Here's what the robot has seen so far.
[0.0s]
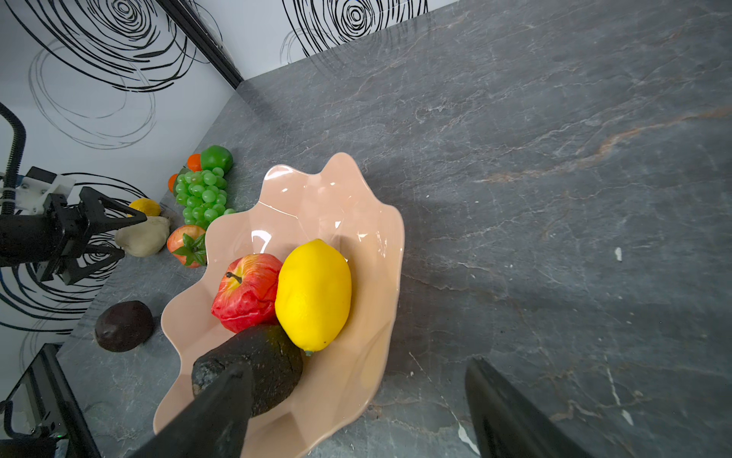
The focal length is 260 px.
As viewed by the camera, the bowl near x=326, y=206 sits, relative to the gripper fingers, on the left.
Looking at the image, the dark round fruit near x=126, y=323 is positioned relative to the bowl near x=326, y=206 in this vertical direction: down.
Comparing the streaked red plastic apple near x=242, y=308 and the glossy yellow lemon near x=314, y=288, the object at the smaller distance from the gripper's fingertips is the glossy yellow lemon.
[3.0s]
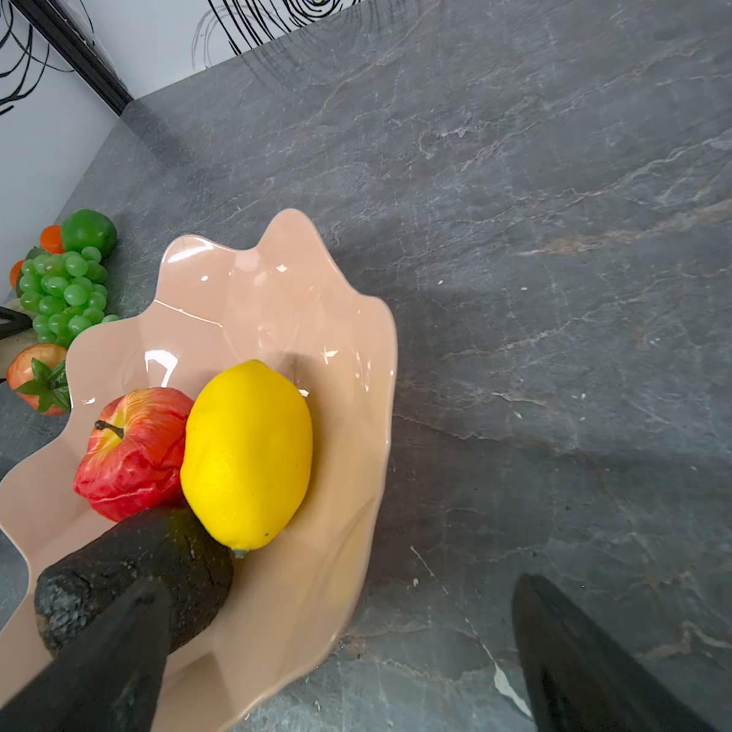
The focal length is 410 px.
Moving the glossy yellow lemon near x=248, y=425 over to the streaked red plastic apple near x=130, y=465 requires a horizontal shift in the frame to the left.
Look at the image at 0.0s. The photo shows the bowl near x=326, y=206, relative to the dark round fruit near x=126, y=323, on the right.
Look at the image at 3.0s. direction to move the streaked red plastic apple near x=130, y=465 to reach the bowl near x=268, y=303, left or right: right
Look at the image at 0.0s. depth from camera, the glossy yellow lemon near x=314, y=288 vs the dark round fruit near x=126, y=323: closer
